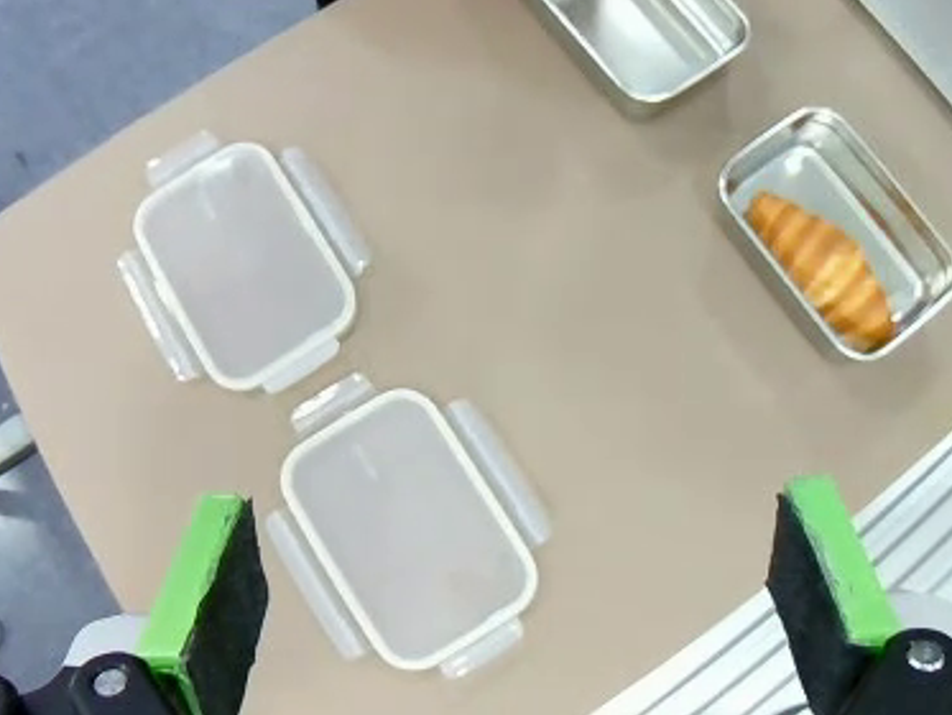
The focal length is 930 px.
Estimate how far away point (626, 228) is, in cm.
72.2
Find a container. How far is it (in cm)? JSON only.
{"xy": [634, 8], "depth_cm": 78.4}
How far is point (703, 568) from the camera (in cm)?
64.0
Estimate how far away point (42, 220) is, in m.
0.719
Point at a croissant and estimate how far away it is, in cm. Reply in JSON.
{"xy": [820, 259], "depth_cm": 67.1}
